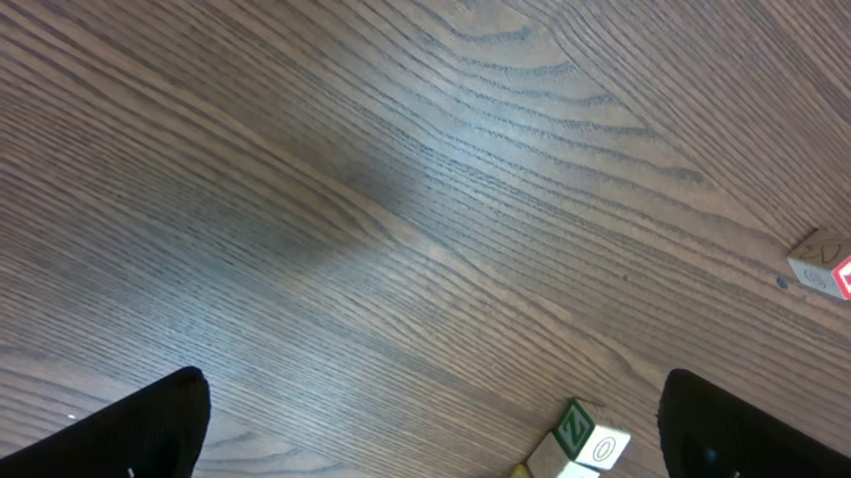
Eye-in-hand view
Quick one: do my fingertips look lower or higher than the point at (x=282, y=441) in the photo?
In the photo, the fingertips appear higher than the point at (x=282, y=441).
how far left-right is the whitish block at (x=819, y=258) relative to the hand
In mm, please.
My estimate is 260mm right.
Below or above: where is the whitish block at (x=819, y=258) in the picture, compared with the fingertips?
The whitish block at (x=819, y=258) appears above the fingertips in the picture.
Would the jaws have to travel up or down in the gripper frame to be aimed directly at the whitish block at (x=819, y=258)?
It's down in the gripper's frame.
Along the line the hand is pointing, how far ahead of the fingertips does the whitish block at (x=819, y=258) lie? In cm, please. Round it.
About 18cm, forward only.
